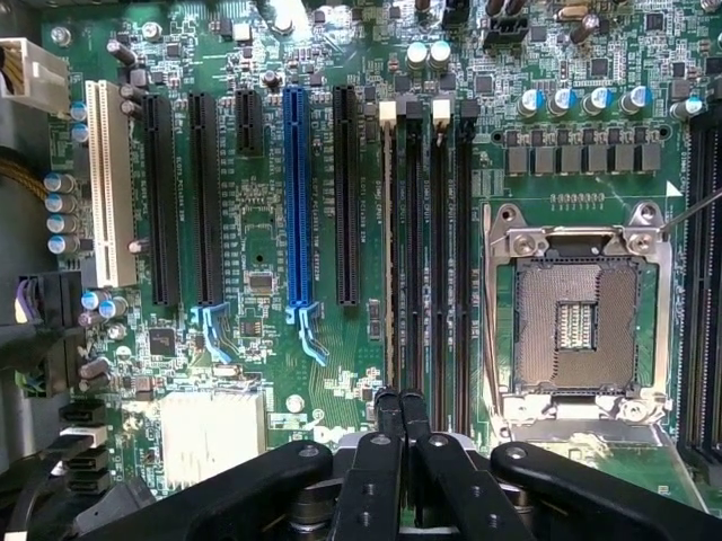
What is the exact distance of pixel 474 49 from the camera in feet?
0.596

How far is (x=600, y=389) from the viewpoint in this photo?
186 millimetres

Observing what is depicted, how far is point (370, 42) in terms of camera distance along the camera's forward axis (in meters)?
0.185

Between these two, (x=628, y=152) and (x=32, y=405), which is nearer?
(x=628, y=152)

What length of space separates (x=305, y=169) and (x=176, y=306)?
8.5 centimetres

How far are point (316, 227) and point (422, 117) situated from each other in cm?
6.3

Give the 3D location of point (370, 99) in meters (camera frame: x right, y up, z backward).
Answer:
(0.004, 0.074, -0.186)

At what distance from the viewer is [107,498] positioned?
156mm

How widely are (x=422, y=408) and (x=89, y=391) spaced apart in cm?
15.5

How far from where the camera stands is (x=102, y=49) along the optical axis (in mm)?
193

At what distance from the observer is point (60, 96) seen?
19.0 centimetres

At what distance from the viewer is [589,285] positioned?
0.184 m

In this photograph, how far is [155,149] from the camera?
0.188m

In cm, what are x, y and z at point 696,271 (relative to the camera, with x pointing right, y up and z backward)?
(13.5, 0.2, -17.6)

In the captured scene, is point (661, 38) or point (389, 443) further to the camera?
point (661, 38)

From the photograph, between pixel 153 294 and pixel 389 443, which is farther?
pixel 153 294

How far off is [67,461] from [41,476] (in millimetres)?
23
